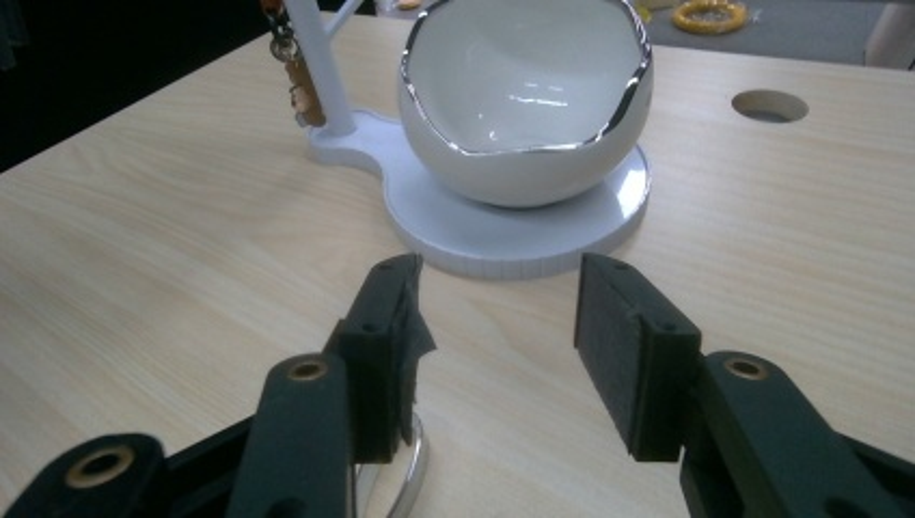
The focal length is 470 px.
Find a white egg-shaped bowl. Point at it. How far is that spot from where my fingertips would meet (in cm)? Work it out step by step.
Where the fingertips would meet: at (493, 295), depth ≈ 11.2 cm
White egg-shaped bowl: at (529, 70), depth ≈ 28.8 cm
Ahead = object depth - fingertip depth = 28.8 - 11.2 = 17.6 cm
Right of the fingertips ≈ 3.7 cm
Down from the fingertips ≈ -12.6 cm
Distance = √(ahead² + right² + down²) = √(17.6² + 3.7² + (-12.6)²) = 22.0 cm
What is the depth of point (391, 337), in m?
0.074
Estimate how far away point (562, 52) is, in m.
0.278
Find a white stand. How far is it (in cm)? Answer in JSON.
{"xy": [478, 240], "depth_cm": 26.1}
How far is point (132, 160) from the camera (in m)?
0.391
